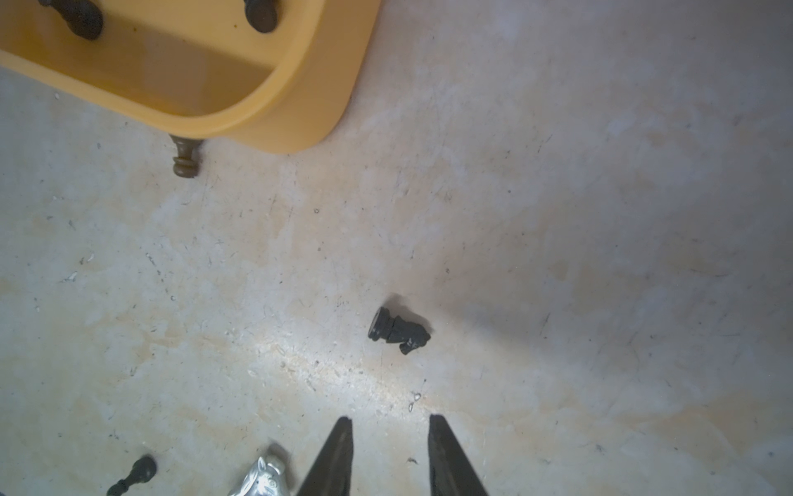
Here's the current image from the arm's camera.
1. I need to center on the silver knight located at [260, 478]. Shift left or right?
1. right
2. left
2
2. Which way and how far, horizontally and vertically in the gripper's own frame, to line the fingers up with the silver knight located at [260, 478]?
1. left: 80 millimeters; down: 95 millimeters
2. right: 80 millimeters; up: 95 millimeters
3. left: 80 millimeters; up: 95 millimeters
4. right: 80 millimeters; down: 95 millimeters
1
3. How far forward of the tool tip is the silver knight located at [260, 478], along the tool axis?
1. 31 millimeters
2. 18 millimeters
1
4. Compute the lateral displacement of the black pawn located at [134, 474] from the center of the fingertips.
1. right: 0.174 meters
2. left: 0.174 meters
2
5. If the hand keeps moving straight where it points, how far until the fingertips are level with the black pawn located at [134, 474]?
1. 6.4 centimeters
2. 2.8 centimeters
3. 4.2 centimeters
3
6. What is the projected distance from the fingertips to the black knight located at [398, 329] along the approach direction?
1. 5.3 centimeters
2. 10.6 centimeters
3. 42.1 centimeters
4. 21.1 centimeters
1
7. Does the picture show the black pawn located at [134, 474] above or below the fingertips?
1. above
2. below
2
